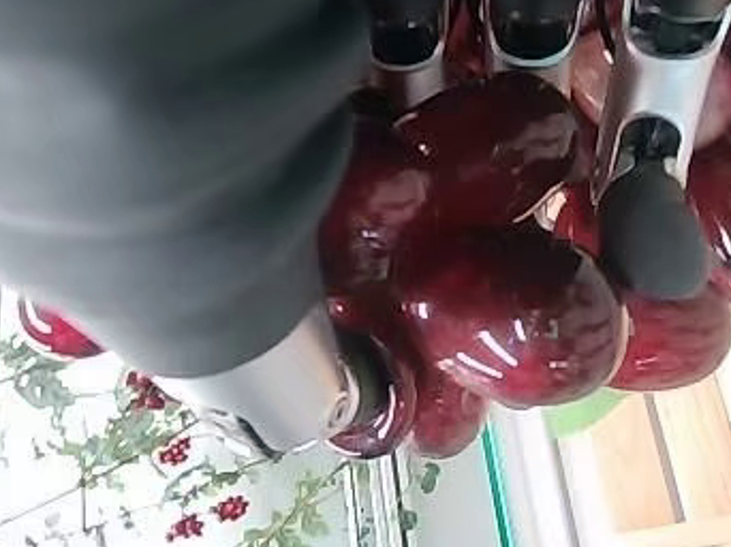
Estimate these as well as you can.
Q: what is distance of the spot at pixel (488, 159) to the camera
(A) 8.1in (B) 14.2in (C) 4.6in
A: C
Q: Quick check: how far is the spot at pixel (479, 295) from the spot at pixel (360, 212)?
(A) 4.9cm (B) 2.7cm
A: B
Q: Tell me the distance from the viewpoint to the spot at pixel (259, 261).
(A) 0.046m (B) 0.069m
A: B
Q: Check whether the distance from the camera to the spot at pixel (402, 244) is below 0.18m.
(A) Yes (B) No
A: A
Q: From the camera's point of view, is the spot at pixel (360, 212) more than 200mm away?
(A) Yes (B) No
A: B
